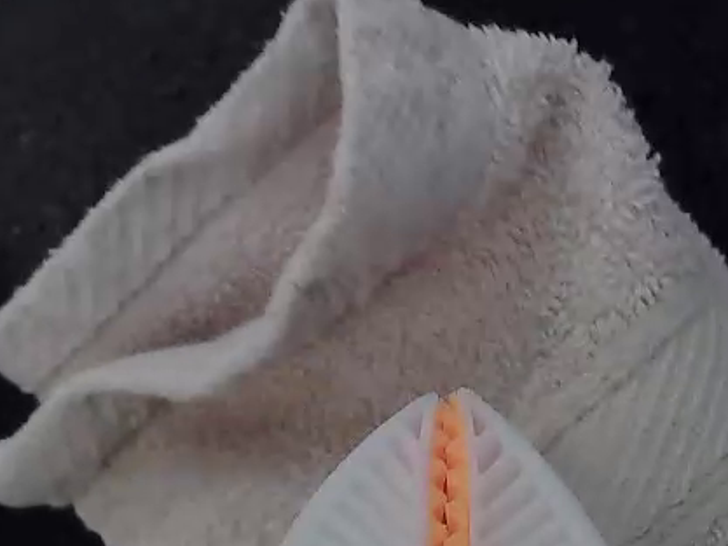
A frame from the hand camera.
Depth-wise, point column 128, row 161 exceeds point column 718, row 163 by 11.3 centimetres.
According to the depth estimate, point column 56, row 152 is 31.5 centimetres from the camera.
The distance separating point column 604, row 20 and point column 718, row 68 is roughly 3.2 centimetres.
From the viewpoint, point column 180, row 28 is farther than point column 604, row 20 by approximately 9.9 centimetres.
